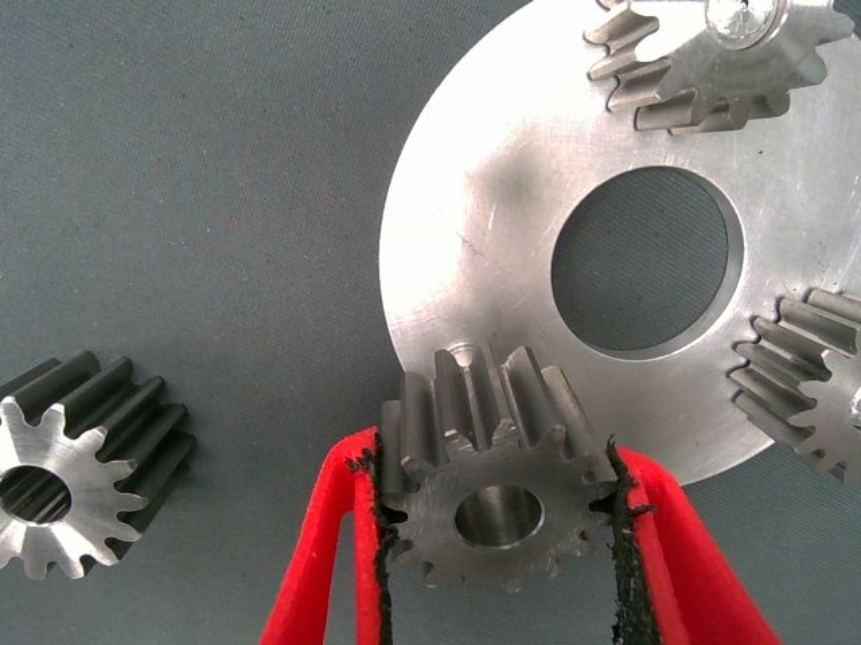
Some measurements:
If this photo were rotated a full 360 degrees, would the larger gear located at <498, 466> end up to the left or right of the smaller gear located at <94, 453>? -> right
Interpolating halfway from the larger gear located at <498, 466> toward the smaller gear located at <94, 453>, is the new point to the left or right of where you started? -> left
